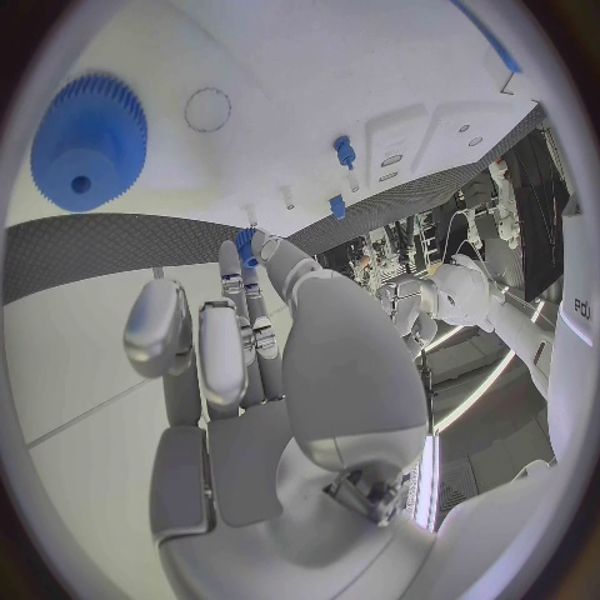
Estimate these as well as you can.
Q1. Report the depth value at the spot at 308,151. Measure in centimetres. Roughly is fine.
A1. Around 12 centimetres.

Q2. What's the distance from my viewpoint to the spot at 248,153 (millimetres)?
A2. Close to 98 millimetres.

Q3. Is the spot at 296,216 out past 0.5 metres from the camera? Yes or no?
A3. no

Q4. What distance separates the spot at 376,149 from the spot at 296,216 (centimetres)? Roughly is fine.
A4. 15 centimetres or so.

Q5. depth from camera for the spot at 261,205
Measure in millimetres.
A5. The spot at 261,205 sits about 179 millimetres away.

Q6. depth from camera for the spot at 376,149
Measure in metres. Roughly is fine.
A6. It's about 0.12 metres away.

